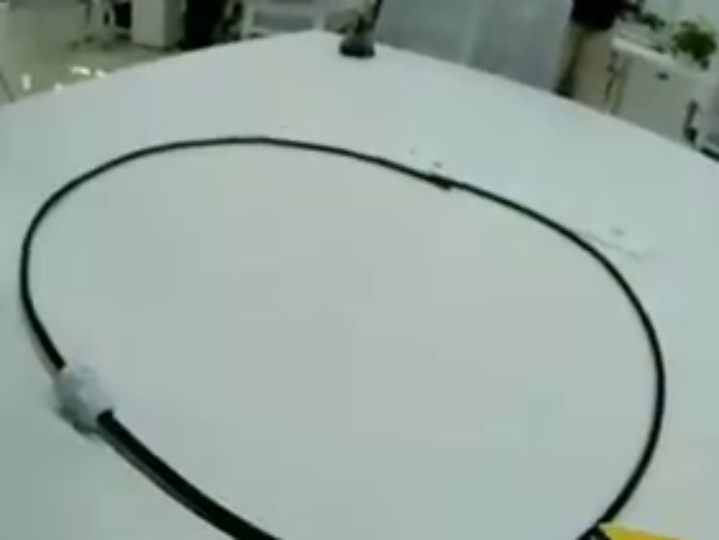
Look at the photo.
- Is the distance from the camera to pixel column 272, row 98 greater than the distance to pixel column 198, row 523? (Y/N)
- Y
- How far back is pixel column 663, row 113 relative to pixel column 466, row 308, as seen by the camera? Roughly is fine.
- Depth difference is 243 cm.
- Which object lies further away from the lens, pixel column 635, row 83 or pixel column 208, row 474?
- I think pixel column 635, row 83.
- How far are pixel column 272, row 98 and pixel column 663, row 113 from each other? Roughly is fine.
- I get 296 cm.
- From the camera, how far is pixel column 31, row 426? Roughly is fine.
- 21 cm.
